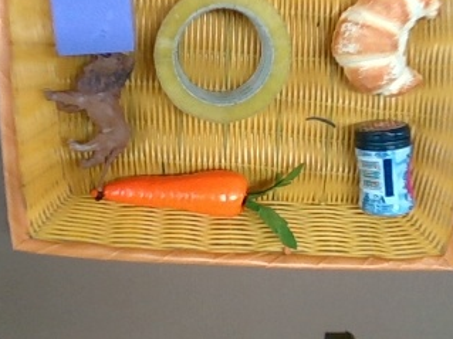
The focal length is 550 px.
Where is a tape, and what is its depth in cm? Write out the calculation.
Location: (217, 105)
Opposite edges: (155, 54), (290, 54)
Span in the image = 290 - 155 = 135 px
True span ~ 10.9 cm
Distance = focal length * true span / span in the image = 550 * 10.9 / 135 = 44.4 cm
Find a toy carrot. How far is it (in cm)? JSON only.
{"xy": [217, 190], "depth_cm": 49.2}
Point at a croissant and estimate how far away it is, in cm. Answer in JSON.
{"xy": [372, 30], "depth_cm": 44.3}
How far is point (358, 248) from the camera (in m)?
0.490
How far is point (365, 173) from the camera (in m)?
0.487
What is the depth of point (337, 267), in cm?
47.9
